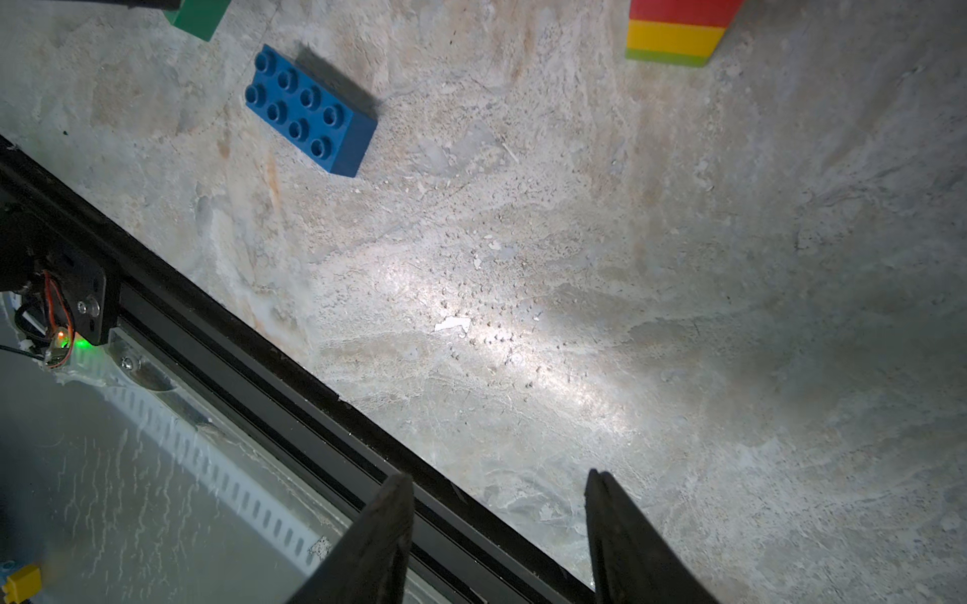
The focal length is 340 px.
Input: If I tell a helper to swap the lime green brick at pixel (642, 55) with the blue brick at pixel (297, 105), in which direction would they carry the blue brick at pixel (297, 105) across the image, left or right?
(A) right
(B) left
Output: A
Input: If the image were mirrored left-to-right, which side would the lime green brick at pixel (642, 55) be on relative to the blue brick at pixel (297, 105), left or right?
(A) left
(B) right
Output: A
